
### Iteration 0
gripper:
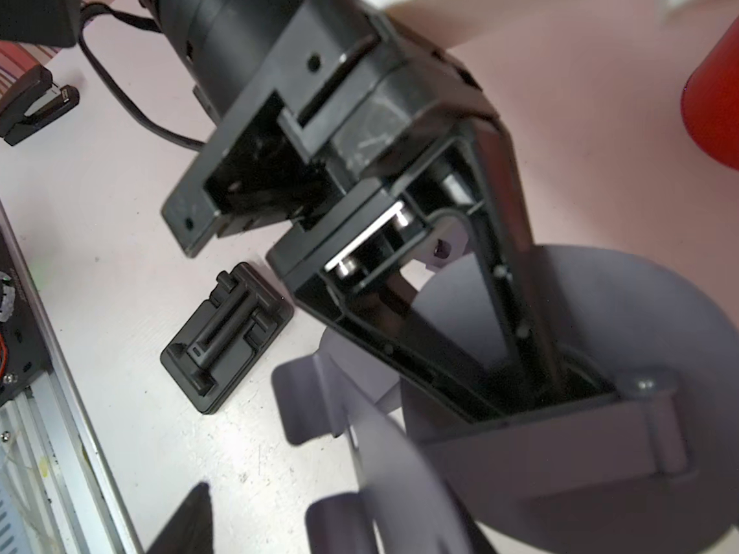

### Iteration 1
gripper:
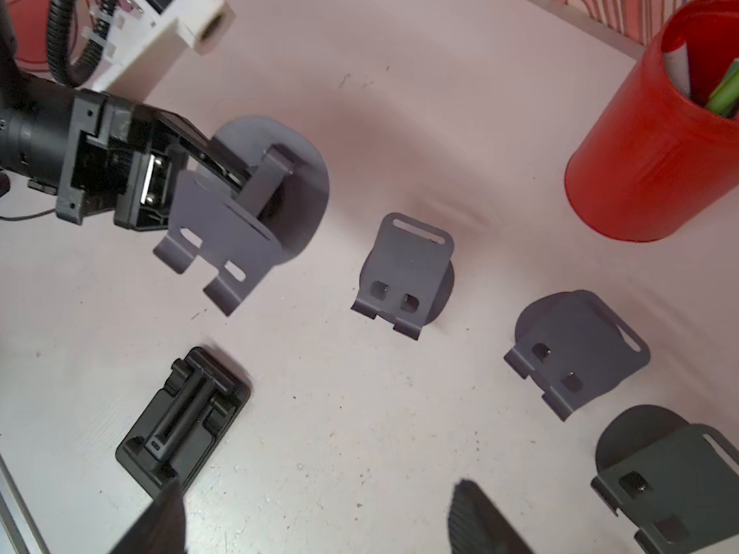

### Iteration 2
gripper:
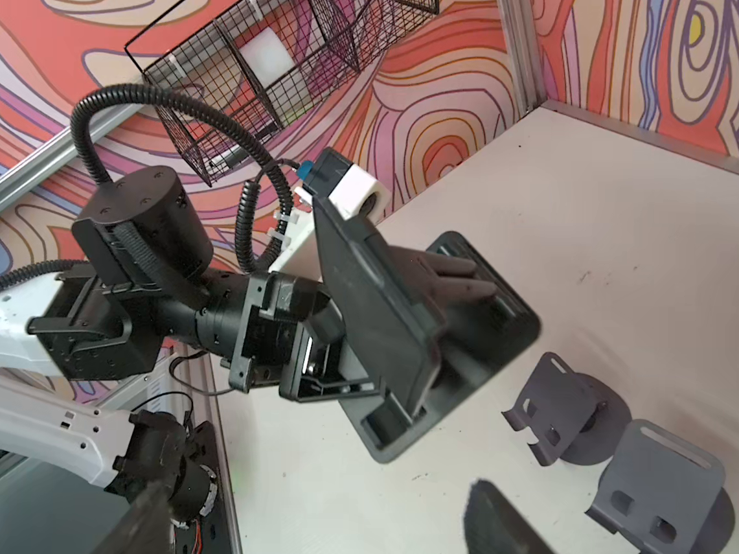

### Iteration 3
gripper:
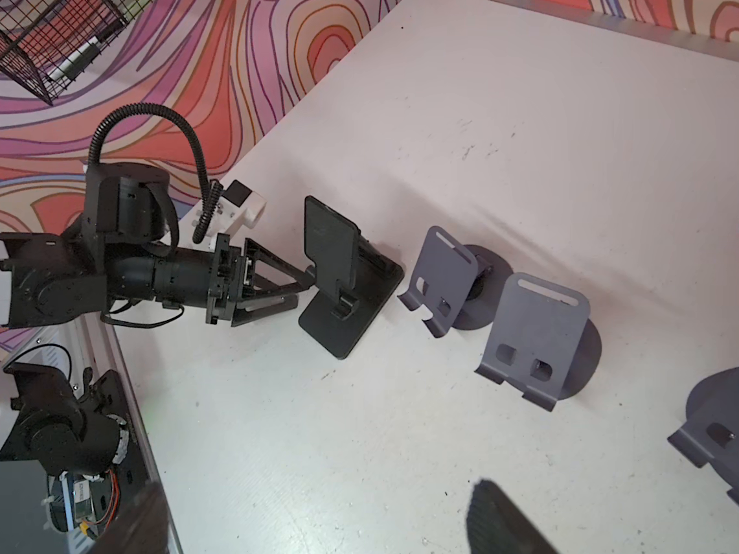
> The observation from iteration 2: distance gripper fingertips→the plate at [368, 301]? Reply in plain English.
Straight-line range from the fingertips to the plate at [368, 301]: 7.8 cm.
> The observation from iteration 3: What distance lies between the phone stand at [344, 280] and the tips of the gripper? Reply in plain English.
The phone stand at [344, 280] lies roughly 34.3 cm from the fingertips.
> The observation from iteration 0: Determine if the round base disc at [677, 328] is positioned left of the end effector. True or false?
false
